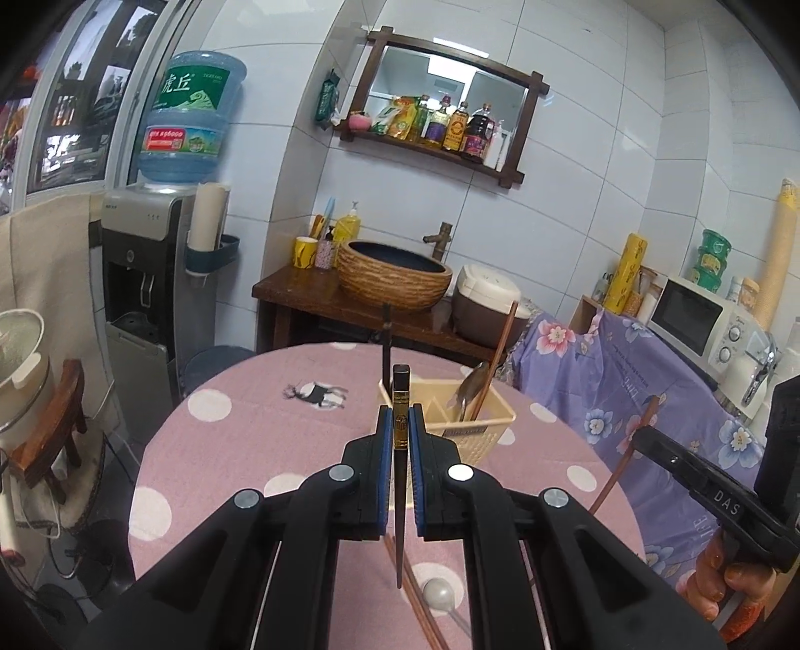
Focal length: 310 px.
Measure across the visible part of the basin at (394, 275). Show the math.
Real size ≈ 35.0 cm
Edge pixels: (337, 266), (448, 287)
Size in pixels = sqrt((448 - 337)^2 + (287 - 266)^2) = 113 px
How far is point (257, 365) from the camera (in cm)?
51.1
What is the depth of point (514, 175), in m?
1.04
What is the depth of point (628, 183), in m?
1.03
